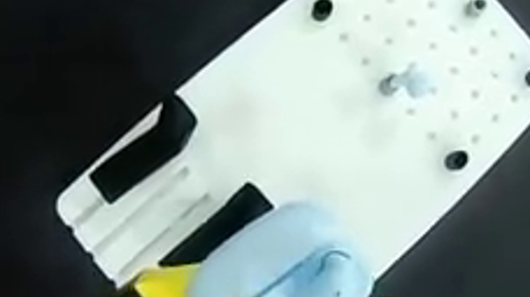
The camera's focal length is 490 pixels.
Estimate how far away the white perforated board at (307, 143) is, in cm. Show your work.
Actual size ≈ 15.9 cm
Edge pixels: (230, 49), (402, 257)
Size in the image = sqrt((402 - 230)^2 + (257 - 49)^2) = 270 px
Distance from the camera = focal length * actual size / size in the image = 490 * 15.9 / 270 = 28.9 cm
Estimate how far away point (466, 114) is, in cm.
29.7
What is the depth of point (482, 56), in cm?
30.4
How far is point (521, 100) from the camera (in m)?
0.304
